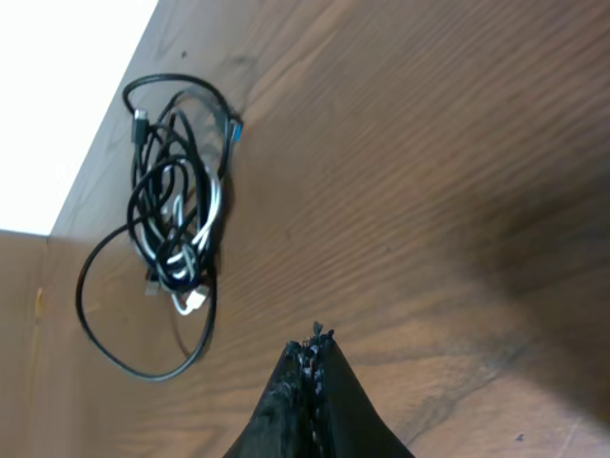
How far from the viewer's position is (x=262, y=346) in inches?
9.23

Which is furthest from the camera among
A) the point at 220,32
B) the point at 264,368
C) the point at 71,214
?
the point at 71,214

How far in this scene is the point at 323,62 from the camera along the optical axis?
0.761 feet

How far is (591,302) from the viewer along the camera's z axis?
4.60 inches

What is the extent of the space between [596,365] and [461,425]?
4.7cm

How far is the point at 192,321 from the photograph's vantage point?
0.309 metres

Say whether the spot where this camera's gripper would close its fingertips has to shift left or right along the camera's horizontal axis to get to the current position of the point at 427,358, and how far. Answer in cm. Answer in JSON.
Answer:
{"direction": "right", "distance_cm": 4.8}

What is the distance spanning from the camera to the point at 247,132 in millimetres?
288

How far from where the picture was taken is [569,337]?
0.120 m

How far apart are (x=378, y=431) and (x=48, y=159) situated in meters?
0.888

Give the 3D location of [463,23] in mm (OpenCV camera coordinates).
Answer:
(63, -82, 164)

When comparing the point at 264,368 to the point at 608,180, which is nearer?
the point at 608,180

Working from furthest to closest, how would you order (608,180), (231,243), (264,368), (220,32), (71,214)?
(71,214) > (220,32) > (231,243) > (264,368) > (608,180)

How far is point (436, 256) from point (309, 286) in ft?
0.245

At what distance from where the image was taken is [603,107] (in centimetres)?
12.2

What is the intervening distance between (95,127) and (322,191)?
660 mm

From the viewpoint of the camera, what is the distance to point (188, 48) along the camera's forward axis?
0.411 meters

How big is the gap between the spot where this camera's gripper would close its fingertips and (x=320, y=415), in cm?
2.9

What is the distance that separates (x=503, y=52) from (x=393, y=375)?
5.05 inches

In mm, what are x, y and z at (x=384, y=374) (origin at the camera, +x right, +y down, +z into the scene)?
(32, 59, 168)

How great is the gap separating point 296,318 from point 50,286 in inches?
31.77

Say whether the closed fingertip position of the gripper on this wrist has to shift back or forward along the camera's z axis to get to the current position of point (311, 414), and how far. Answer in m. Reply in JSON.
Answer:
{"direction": "back", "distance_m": 0.028}

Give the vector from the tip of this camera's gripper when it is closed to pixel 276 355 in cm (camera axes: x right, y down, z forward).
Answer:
(-1.3, 3.4, 12.9)

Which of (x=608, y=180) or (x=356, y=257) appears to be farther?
(x=356, y=257)

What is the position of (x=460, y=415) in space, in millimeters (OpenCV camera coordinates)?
(53, 63, 141)

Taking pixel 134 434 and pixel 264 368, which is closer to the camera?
pixel 264 368

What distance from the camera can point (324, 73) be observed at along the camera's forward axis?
0.229m
